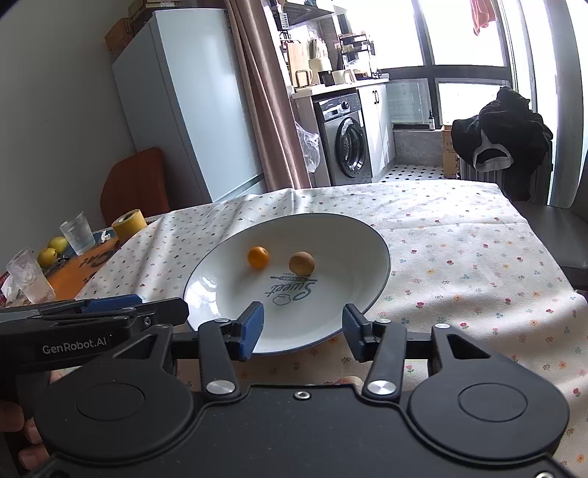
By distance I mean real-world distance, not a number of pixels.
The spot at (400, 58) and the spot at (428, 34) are 43cm apart.
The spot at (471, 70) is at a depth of 180cm.
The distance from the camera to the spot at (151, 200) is 105cm.
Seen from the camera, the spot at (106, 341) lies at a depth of 11cm.
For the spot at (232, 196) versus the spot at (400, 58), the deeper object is the spot at (400, 58).
